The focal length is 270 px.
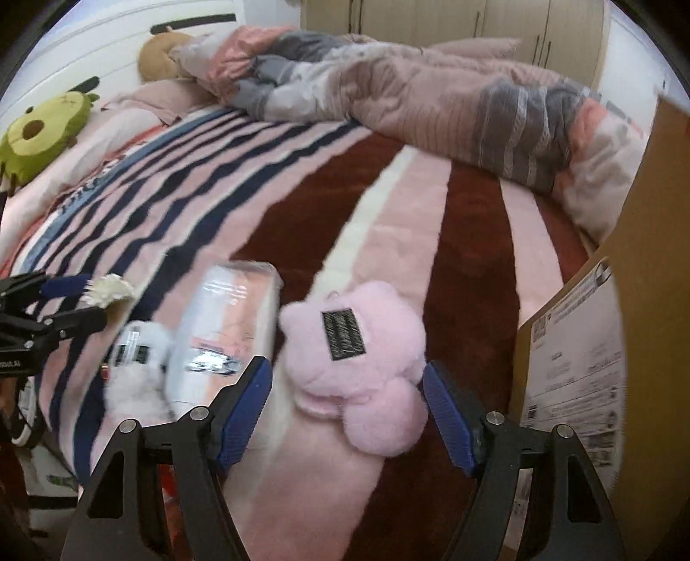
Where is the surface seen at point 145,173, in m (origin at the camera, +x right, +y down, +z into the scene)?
(-0.334, -0.202, 0.316)

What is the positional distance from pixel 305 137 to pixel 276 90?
0.550 ft

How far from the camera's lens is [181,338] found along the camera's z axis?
0.464 feet

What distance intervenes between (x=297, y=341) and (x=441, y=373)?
0.233ft

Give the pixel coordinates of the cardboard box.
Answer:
(647, 268)

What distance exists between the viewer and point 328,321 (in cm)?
13.5

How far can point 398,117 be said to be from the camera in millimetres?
366

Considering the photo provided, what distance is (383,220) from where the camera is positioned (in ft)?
0.75

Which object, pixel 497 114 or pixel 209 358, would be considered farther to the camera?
pixel 497 114

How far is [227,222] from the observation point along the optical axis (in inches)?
9.04

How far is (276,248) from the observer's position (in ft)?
0.68

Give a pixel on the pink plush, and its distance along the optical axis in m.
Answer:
(358, 367), 0.120 m

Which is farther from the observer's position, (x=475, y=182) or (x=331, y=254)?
(x=475, y=182)

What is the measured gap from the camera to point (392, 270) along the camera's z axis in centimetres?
19.5

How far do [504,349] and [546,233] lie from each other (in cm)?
18.6

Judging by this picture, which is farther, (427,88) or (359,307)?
(427,88)

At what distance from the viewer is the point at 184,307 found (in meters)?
0.17

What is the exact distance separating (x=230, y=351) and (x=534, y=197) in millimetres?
418

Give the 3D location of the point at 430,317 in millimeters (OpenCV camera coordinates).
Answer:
(58, 15, 171)
